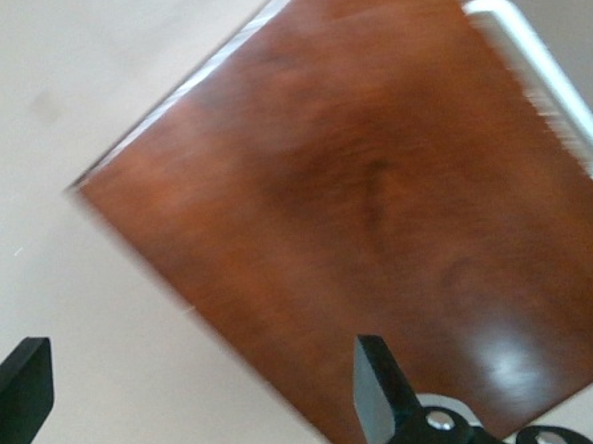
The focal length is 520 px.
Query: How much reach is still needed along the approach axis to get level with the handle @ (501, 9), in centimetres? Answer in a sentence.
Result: To be level with the handle @ (501, 9), the gripper must still advance 20.4 cm.
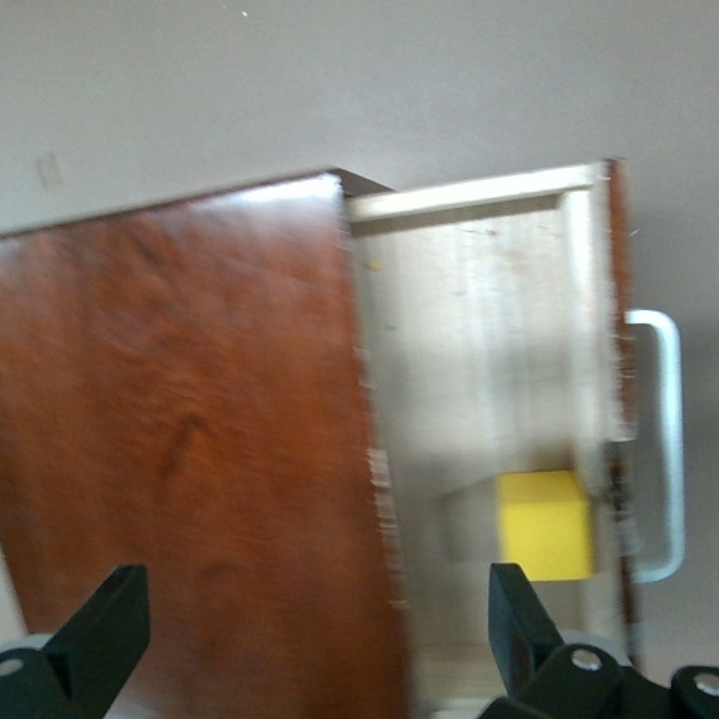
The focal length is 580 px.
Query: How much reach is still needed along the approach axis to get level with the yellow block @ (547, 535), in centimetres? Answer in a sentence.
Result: To be level with the yellow block @ (547, 535), the gripper must still advance 16.4 cm.
